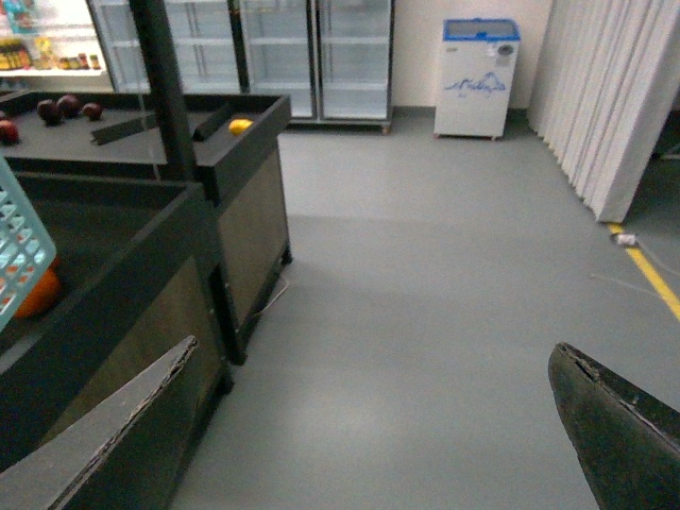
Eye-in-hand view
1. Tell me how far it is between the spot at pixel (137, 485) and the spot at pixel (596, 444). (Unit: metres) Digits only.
0.087
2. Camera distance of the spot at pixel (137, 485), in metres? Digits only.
0.074
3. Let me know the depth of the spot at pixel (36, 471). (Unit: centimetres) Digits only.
6.1
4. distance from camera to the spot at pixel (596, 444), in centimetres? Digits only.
8.3
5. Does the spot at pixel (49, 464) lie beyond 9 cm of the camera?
No
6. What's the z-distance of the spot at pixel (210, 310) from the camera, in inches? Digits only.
39.3
